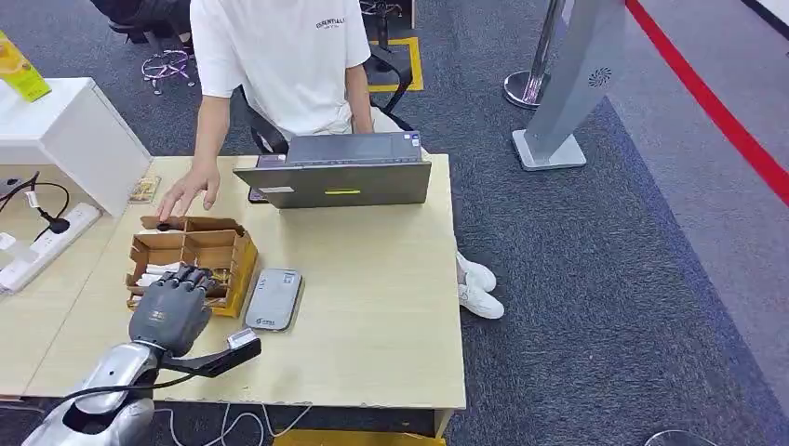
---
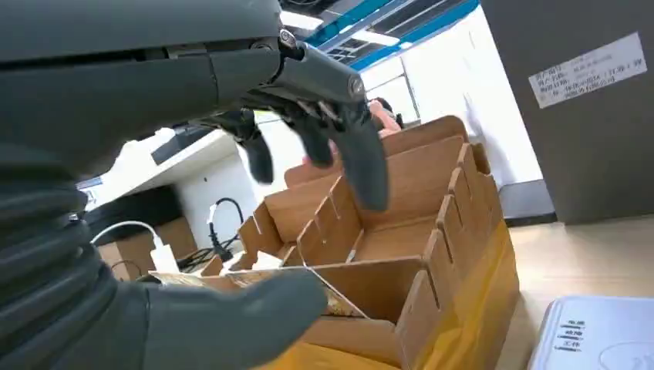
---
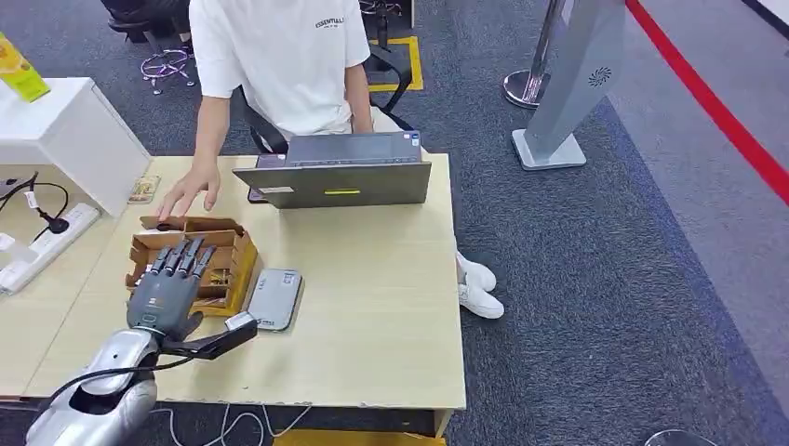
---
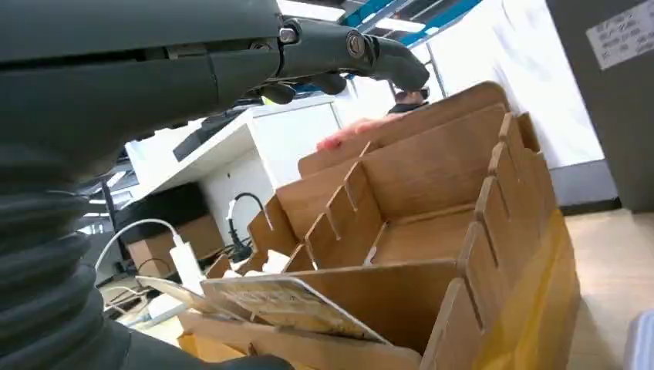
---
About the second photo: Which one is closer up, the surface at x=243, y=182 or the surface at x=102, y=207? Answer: The surface at x=243, y=182.
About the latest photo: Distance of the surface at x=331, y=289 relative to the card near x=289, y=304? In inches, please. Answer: The distance is about 1.6 inches.
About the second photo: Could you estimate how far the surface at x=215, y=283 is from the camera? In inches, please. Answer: 9.7 inches or so.
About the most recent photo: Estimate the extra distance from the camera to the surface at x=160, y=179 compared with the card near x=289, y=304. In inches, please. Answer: Roughly 28.1 inches farther from the camera.
